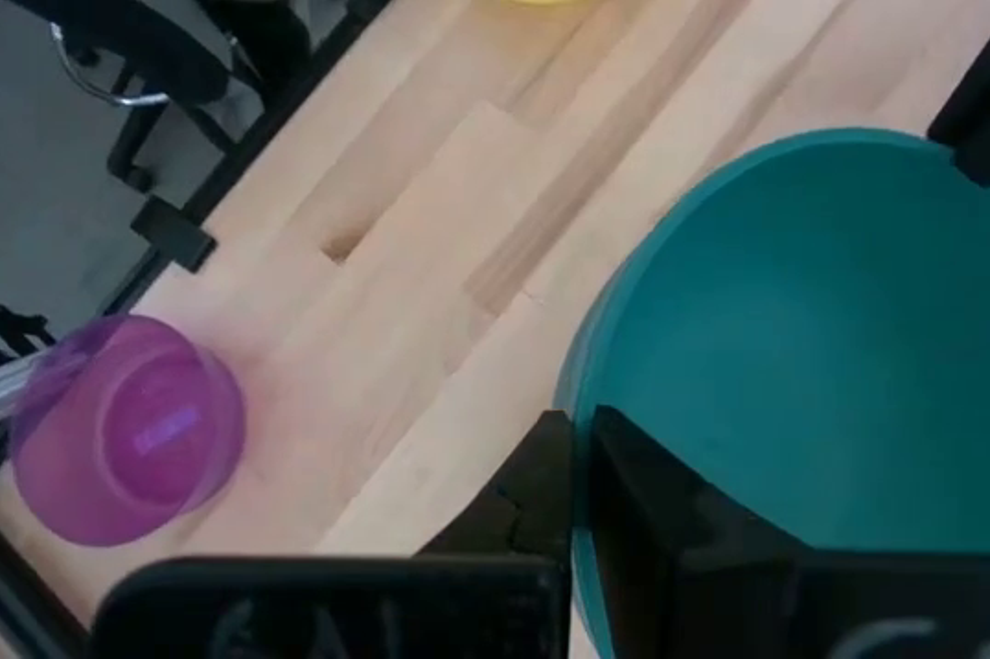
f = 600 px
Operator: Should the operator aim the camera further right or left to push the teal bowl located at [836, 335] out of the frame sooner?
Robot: left
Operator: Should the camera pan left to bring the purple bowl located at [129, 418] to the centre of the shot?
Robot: yes
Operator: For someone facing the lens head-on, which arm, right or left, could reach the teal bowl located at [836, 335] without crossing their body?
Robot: left
